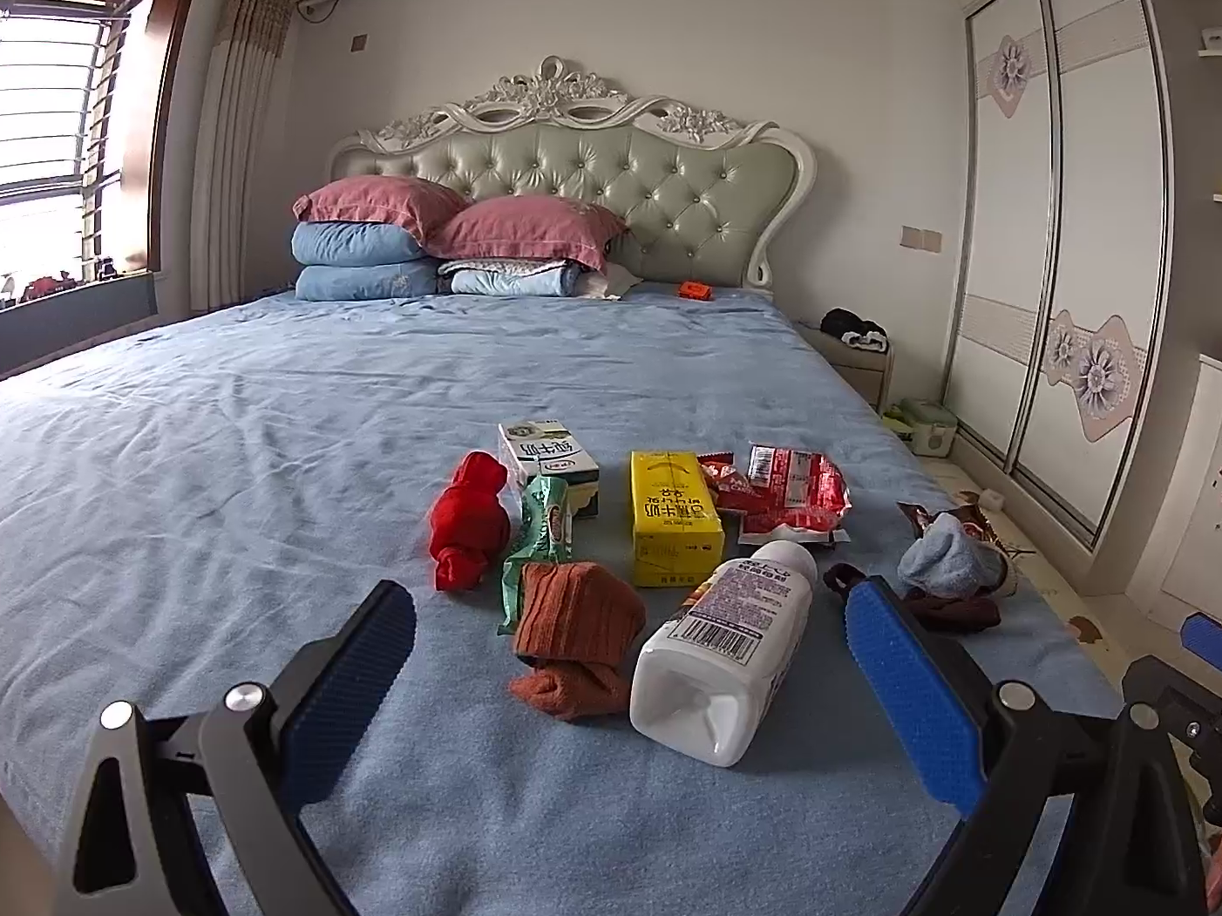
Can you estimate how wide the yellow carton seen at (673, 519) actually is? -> 50 mm
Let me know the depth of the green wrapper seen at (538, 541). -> 276 mm
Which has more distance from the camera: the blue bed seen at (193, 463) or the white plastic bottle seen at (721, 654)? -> the blue bed
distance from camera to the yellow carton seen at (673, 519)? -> 299 mm
